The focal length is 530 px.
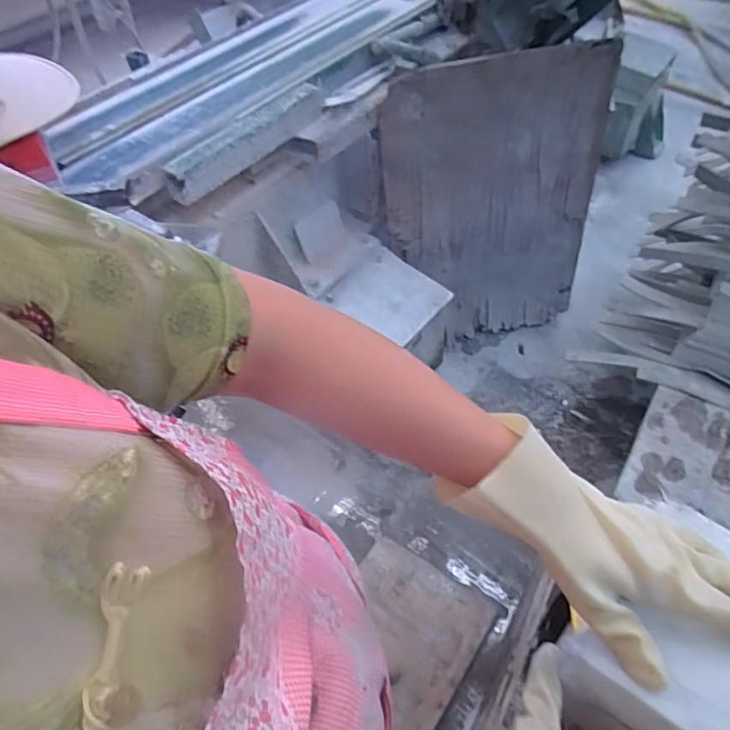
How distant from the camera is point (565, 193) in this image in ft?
4.614

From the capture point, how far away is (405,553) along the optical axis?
4.076 feet

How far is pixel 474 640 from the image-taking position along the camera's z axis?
1.074 meters

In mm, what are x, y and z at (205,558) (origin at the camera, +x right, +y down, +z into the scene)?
(-53, 65, 176)

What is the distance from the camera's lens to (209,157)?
0.980m

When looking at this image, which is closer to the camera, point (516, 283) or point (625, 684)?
point (625, 684)

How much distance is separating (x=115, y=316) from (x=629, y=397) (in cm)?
151.5

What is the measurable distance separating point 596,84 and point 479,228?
15.96 inches

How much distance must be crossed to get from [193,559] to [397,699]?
1.043 m

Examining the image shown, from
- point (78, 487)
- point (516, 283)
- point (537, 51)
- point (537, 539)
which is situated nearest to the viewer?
point (78, 487)

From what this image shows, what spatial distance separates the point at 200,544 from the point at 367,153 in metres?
1.219

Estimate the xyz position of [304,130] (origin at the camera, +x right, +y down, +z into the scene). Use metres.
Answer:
(-0.124, -0.484, 1.144)

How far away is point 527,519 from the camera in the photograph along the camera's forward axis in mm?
284

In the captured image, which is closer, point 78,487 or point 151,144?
point 78,487

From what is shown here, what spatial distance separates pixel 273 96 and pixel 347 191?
266 millimetres

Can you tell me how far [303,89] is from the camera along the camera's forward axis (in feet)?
3.682

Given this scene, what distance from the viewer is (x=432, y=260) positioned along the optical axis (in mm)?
1490

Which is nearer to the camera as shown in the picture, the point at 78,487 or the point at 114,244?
the point at 78,487

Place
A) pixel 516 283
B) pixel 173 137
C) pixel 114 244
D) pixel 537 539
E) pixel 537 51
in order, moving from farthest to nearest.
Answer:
pixel 516 283, pixel 537 51, pixel 173 137, pixel 537 539, pixel 114 244

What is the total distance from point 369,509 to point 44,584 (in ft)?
4.032

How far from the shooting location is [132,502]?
163 millimetres

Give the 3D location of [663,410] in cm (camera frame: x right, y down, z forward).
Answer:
(65.6, 10.3, 114.1)

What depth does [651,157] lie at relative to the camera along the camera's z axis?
228.6 cm
